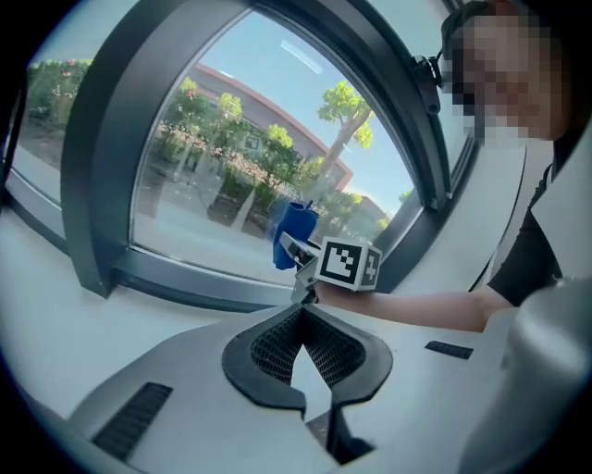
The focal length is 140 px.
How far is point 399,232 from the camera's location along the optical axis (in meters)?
0.588

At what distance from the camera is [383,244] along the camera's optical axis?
619 mm

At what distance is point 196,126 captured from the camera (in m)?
0.187

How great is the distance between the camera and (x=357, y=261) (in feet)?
0.570

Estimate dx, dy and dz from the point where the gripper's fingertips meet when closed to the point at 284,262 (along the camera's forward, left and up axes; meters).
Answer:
(0.187, 0.040, -0.003)

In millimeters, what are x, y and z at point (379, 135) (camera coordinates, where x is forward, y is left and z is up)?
(317, -230, 290)

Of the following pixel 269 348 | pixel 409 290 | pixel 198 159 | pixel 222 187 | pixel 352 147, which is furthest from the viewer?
pixel 409 290

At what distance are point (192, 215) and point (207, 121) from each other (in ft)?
0.660

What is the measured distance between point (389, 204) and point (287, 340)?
1.948 ft

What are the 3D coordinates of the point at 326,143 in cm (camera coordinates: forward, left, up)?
(30.1, -6.5, 22.6)

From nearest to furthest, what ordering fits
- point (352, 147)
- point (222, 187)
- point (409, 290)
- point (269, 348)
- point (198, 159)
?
point (269, 348) < point (198, 159) < point (222, 187) < point (352, 147) < point (409, 290)

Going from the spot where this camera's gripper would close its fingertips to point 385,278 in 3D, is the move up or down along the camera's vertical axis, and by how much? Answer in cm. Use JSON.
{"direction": "down", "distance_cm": 14.7}

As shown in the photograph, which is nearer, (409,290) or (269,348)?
(269,348)

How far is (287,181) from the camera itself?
0.326 meters

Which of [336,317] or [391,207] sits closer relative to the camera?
[336,317]

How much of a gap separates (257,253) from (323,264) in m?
0.261

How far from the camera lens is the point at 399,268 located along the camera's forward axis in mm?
564

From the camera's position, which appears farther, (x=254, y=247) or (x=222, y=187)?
(x=254, y=247)

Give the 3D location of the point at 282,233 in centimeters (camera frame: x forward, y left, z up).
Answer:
(29.2, 3.6, 0.6)

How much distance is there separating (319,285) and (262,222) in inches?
9.11

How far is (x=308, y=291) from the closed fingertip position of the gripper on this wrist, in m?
0.117

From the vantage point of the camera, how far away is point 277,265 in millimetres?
302

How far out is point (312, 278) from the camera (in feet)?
0.684

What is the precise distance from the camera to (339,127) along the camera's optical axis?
0.926ft

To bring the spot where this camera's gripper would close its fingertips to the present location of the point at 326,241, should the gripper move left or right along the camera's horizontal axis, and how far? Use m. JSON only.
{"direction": "right", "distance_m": 0.032}

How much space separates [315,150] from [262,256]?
1.085 ft

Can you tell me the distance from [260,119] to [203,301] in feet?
1.356
